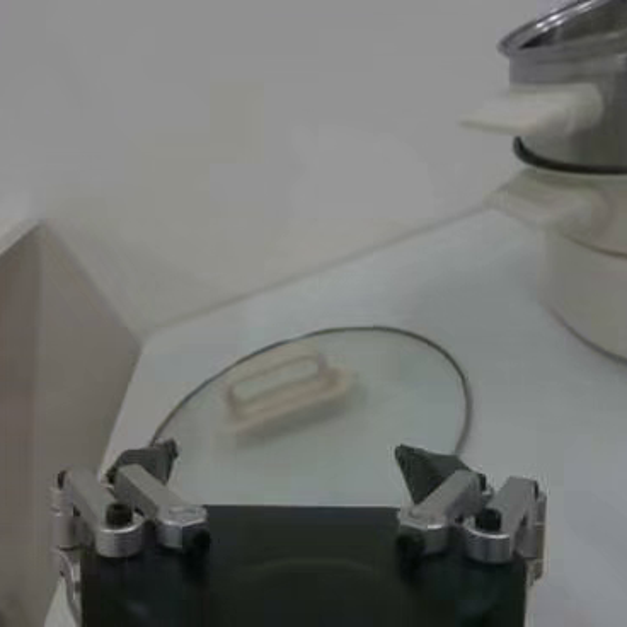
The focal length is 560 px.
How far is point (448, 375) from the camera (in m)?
0.446
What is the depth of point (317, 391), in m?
0.439
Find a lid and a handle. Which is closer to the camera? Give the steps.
Lid: at (288, 430), depth ~ 45.5 cm
Handle: at (557, 109), depth ~ 29.8 cm
Compare the depths: 29.8 < 45.5
Closer: handle
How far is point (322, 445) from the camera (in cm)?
42.8
